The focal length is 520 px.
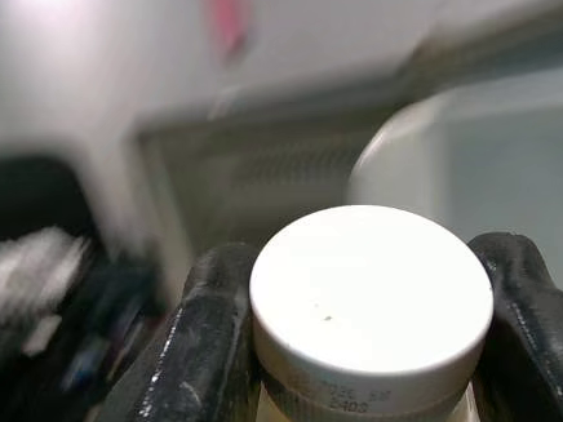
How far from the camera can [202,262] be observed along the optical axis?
0.089 meters

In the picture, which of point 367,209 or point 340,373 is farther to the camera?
point 367,209

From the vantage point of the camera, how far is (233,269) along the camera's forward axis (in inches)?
3.28

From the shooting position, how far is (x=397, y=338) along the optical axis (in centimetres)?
6.7

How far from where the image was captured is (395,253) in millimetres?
80

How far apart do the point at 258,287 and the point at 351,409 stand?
0.021m

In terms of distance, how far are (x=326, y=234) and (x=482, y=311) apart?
0.029m

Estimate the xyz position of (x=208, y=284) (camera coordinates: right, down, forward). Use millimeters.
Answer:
(-11, 11, 79)

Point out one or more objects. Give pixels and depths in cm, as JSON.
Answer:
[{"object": "white cap", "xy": [369, 285], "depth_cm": 7.5}]

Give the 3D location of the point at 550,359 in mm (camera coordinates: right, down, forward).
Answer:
(32, 18, 58)

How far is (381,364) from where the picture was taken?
0.211ft

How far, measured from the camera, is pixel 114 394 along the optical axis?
65 mm

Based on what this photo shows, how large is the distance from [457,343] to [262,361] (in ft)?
0.089

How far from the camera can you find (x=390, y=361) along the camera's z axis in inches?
2.54

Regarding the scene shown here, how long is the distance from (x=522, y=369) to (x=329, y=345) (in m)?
0.025

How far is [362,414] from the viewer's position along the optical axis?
6.9cm
